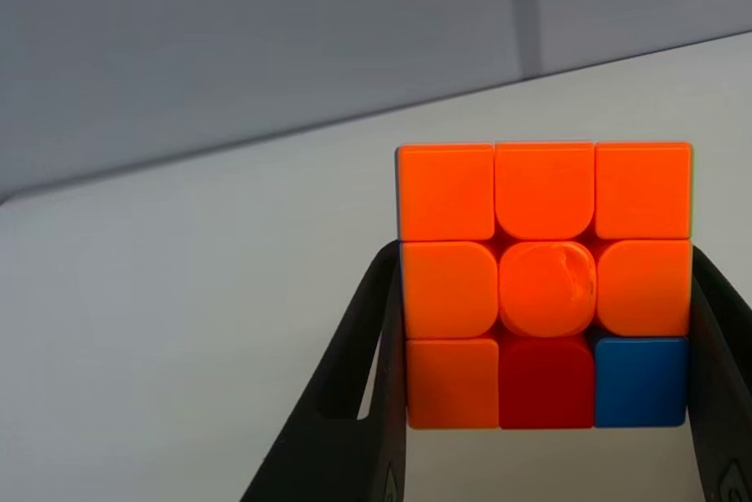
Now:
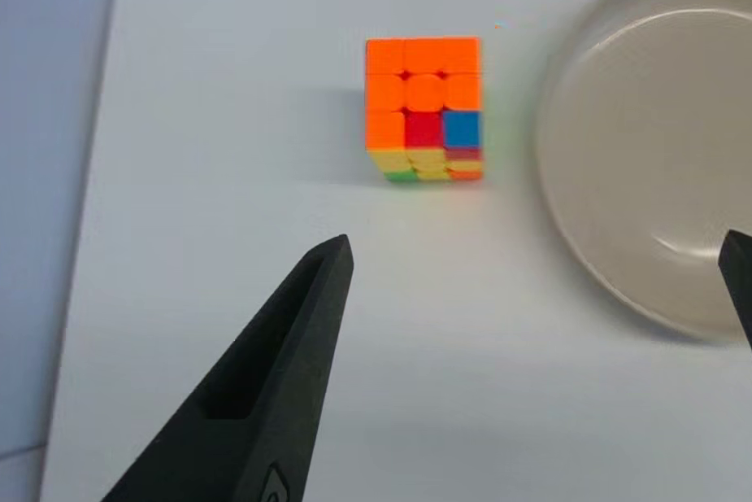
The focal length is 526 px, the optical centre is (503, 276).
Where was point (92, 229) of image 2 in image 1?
out of view
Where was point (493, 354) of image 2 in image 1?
out of view
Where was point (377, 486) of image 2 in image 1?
out of view
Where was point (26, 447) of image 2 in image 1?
out of view
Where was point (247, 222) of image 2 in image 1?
out of view
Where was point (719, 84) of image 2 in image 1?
hidden
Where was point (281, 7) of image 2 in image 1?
[129, 360]
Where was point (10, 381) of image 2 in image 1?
out of view
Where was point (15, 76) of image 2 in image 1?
out of view
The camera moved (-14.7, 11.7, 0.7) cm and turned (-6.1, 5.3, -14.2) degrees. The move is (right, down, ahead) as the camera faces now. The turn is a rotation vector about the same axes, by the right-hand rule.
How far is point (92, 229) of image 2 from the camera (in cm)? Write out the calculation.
Same point in image 1: out of view, so can't triangulate
Depth ≈ 29.8 cm
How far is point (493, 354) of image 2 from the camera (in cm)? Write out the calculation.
Same point in image 1: out of view, so can't triangulate
Depth ≈ 29.5 cm
